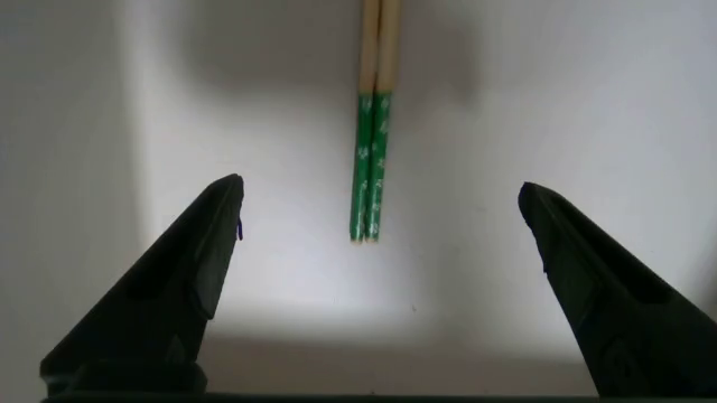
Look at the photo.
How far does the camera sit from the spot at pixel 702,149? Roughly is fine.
18 cm.
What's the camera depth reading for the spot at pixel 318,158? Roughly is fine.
18 cm.
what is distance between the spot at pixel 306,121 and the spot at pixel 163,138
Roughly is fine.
7 cm.
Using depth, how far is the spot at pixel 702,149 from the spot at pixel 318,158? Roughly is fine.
19 cm.
